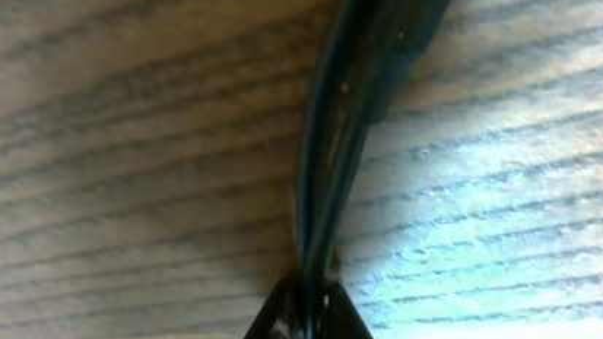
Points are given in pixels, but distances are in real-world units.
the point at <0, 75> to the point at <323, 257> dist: 6.4 cm
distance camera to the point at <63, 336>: 11.3 cm
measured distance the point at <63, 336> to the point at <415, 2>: 10.5 cm
